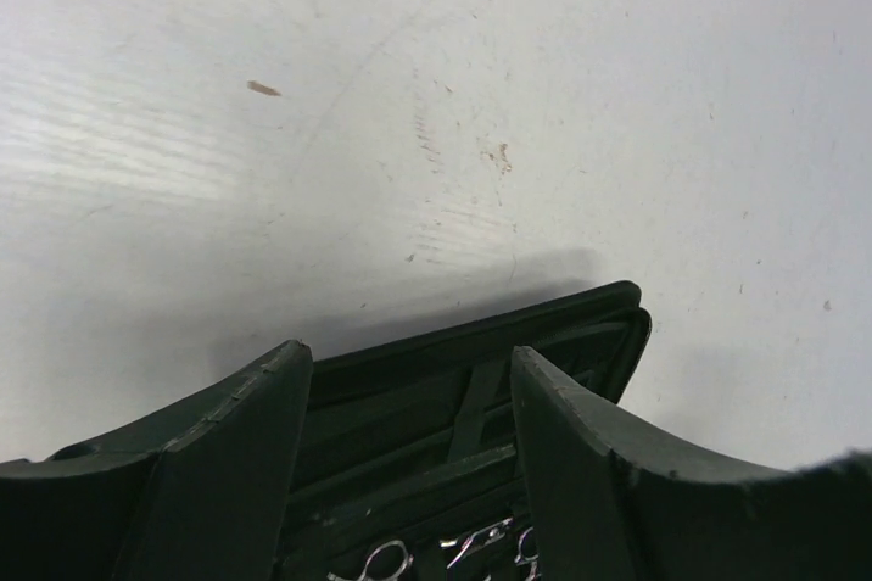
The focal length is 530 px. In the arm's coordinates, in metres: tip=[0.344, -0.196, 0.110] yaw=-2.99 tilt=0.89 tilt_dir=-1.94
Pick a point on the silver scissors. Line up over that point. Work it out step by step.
Silver scissors: at (395, 545)
Spot straight below the gripper: (297, 305)
Offset right in the image: about 0.043 m
Offset up in the image: about -0.127 m
Image right, in the arm's axes = (cos(yaw), sin(yaw)) = (cos(-2.99), sin(-2.99)) = (-0.989, -0.151)
Image up, in the arm's axes = (-sin(yaw), cos(yaw)) = (0.151, -0.989)
Move = offset right * image right + offset up * image up = 0.043 * (-0.989, -0.151) + (-0.127) * (0.151, -0.989) = (-0.062, 0.119) m
Target = tip + move = (0.344, -0.196) + (-0.062, 0.119) = (0.282, -0.077) m
Distance to move = sqrt((-0.062)^2 + 0.119^2) = 0.134 m
Lined up to begin with (within 0.02 m)? 0.134 >= 0.02, so no
